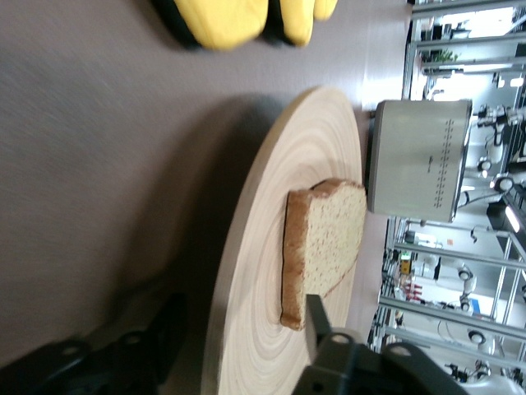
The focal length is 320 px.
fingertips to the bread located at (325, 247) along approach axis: 0.118 meters
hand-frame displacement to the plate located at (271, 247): right by 0.015 meters, up by 0.023 meters, forward by 0.070 meters
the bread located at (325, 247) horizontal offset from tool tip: right by 0.062 meters
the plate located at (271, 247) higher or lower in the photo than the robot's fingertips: higher
